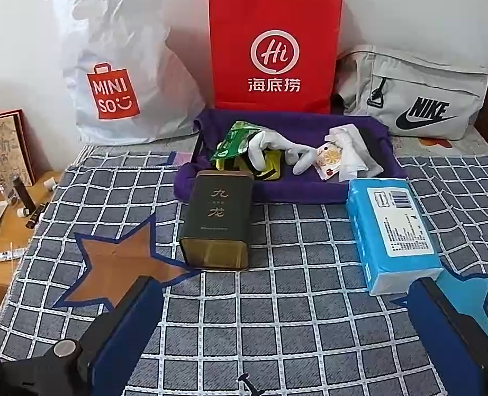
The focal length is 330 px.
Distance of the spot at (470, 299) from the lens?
33.5 cm.
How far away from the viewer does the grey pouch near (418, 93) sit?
55.1 cm.
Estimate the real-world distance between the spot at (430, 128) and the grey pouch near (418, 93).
8.7 cm.
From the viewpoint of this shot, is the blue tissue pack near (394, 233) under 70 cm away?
Yes.
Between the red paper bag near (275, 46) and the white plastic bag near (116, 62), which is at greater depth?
The red paper bag.
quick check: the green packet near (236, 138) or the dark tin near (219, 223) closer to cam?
The dark tin.
